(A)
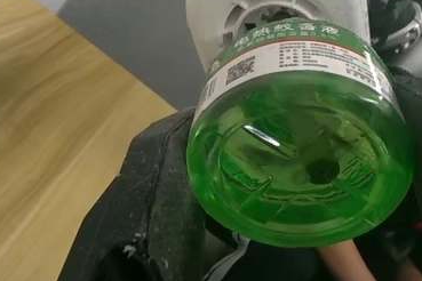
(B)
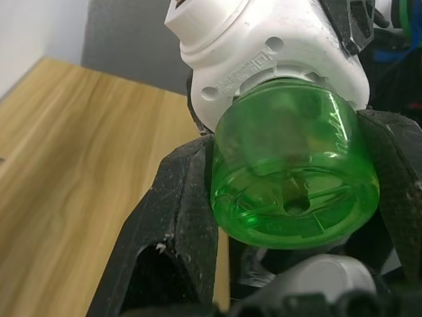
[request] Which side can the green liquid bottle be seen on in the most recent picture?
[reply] right
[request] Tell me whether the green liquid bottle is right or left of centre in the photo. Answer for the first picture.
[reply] right
